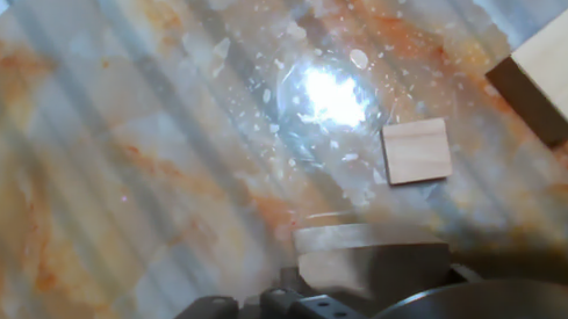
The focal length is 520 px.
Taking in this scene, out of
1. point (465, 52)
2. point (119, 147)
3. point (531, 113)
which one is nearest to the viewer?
point (531, 113)

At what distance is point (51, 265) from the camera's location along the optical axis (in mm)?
309

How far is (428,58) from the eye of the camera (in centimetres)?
28.7

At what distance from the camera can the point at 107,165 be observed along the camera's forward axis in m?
0.31

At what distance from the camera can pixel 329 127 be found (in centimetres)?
29.2

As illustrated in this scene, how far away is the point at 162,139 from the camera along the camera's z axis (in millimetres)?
303

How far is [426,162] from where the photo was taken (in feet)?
0.84

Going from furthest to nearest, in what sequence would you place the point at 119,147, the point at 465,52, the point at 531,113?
the point at 119,147 > the point at 465,52 > the point at 531,113

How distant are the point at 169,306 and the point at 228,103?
0.12 metres

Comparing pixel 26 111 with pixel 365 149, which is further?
pixel 26 111

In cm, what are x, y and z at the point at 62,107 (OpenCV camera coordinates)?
(-13.1, -3.1, 31.1)

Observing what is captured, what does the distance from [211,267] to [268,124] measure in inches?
3.42

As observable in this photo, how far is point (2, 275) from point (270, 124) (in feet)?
0.60

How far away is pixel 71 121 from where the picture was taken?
310mm

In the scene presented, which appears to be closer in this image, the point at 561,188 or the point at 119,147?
the point at 561,188

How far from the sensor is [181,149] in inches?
11.88

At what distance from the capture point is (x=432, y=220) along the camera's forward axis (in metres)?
0.28

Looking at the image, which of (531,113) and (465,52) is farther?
(465,52)

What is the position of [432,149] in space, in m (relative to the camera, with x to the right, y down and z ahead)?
(0.072, -0.005, 0.256)

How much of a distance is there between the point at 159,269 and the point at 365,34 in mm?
177

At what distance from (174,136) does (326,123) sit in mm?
88

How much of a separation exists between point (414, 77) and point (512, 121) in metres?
0.06

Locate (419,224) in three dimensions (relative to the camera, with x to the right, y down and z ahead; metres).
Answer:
(0.074, 0.035, 0.285)
